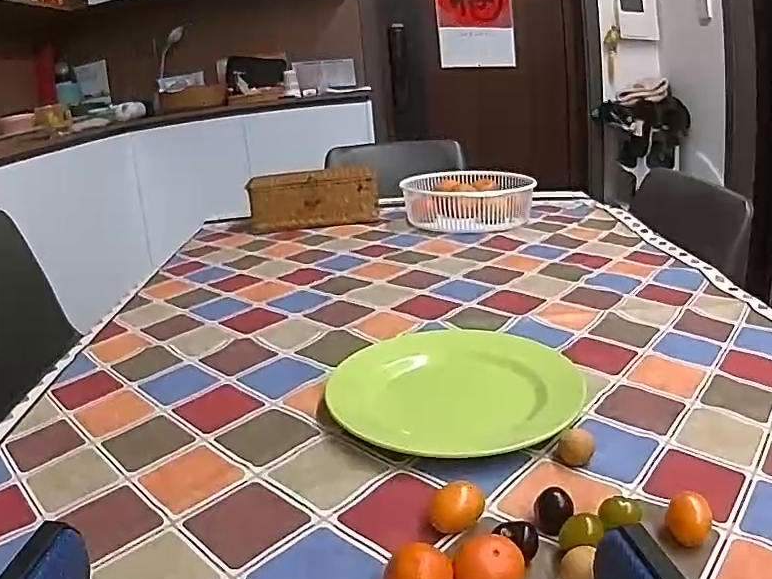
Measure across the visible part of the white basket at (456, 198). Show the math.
True span ≈ 22.7 cm
Edge pixels: (404, 201), (531, 201)
Span in pixels = 531 - 404 = 127 px
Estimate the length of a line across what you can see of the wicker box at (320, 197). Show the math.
True span ≈ 23.8 cm
Edge pixels: (250, 204), (376, 192)
Span in pixels = sqrt((376 - 250)^2 + (204 - 192)^2) = 127 px
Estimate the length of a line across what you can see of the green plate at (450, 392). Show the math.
True span ≈ 21.2 cm
Edge pixels: (324, 393), (585, 393)
Span in pixels = 585 - 324 = 261 px
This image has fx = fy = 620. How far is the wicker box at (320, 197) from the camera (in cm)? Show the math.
Distance from the camera = focal length * true span / span in pixels = 620 * 23.8 / 127 = 116.2 cm
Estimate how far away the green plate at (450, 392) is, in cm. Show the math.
Distance from the camera = focal length * true span / span in pixels = 620 * 21.2 / 261 = 50.4 cm
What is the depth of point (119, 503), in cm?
41.6
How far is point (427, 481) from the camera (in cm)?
41.1
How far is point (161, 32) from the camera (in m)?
2.118
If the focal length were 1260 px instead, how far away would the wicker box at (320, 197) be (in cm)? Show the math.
Distance from the camera = focal length * true span / span in pixels = 1260 * 23.8 / 127 = 236.1 cm
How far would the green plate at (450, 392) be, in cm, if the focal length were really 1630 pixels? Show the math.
Distance from the camera = focal length * true span / span in pixels = 1630 * 21.2 / 261 = 132.4 cm
